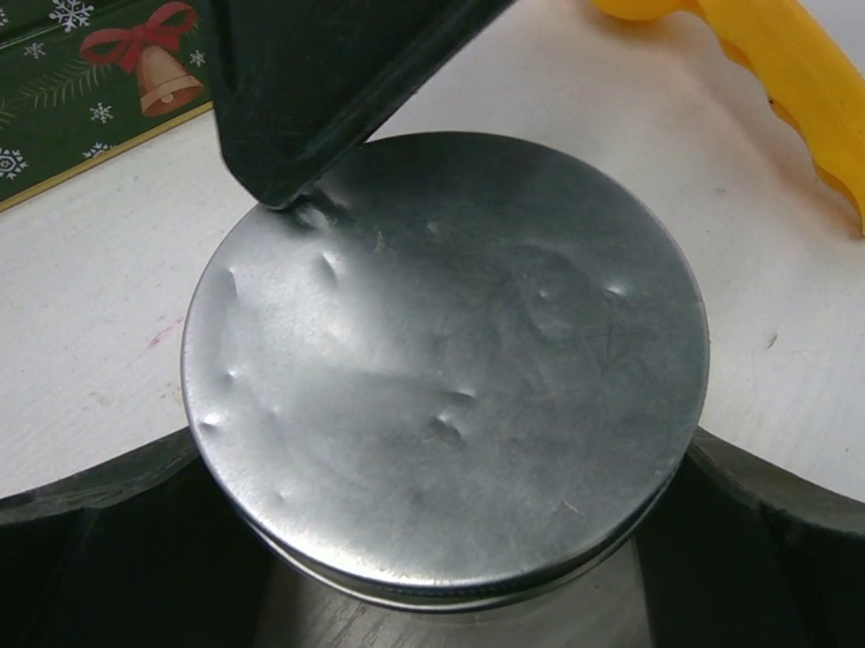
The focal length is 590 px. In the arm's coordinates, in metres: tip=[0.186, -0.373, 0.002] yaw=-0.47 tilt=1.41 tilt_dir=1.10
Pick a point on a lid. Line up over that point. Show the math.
Lid: at (448, 343)
Going straight down, the gripper lands at: (459, 397)
Offset right in the picture ~ -0.001 m
Offset up in the picture ~ -0.018 m, after correcting for the viewing angle (in raw pixels, the point is above the landing spot)
Picture right, in the arm's axes = (cos(yaw), sin(yaw)) = (cos(-0.47), sin(-0.47)) = (0.892, -0.453)
Picture up, in the arm's axes = (-sin(yaw), cos(yaw)) = (0.453, 0.892)
Move = offset right * picture right + offset up * picture up = -0.001 * (0.892, -0.453) + (-0.018) * (0.453, 0.892) = (-0.009, -0.016) m
New position = tip + move = (0.186, -0.373) + (-0.009, -0.016) = (0.177, -0.389) m
Length of the move = sqrt((-0.009)**2 + (-0.016)**2) = 0.018 m
Lined up already (within 0.02 m)? 0.018 < 0.02, so yes
